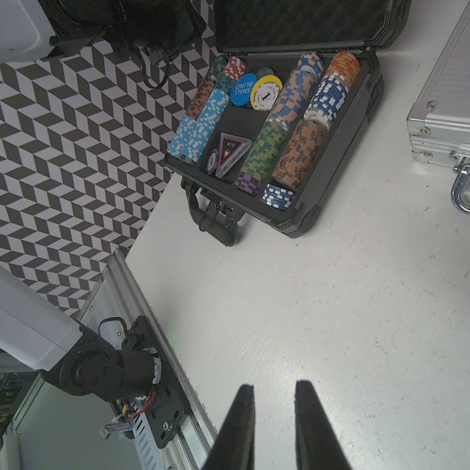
If I want the jaws centered on the handle at (467, 169) vertically in the wrist view, how far up or down do I go?
=> 0.037 meters up
left or right of the jaws: the handle at (467, 169)
=> right
Compute the depth of the handle at (467, 169) in camera coordinates.
=> 0.230 meters
